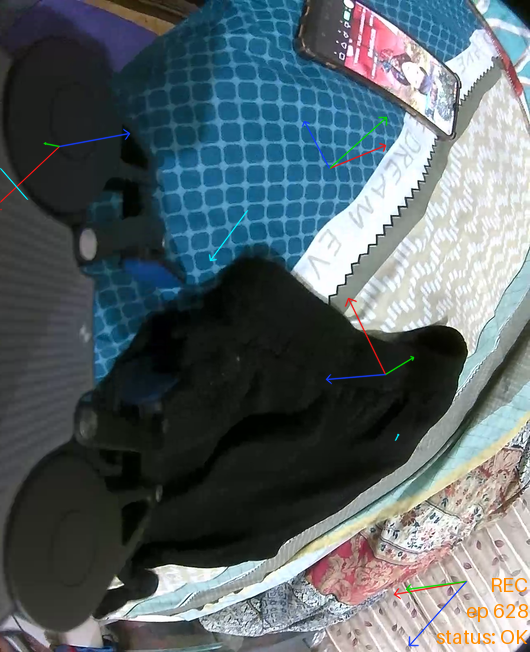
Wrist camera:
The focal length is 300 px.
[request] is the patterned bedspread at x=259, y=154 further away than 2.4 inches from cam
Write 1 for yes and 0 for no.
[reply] 1
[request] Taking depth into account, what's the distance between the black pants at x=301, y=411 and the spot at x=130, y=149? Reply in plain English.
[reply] Around 7.3 inches, point to point.
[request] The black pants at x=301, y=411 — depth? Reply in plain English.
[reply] About 8.1 inches.
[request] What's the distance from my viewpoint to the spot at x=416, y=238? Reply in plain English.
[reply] The camera is 8.2 inches from the spot at x=416, y=238.
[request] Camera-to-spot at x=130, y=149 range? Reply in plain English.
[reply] Approximately 2.9 inches.
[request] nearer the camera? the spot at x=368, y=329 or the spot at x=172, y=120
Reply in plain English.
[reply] I'd say the spot at x=172, y=120.
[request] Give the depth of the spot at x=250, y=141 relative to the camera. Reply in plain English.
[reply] It's 5.6 inches away.
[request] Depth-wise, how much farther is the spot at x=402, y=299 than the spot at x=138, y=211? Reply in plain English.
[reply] 5.8 inches, approximately.
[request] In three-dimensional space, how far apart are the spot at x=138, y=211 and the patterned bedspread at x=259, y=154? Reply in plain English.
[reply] About 3.8 inches, straight-line.
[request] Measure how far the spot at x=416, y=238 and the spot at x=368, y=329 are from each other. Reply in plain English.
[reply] Somewhere around 3.4 inches.
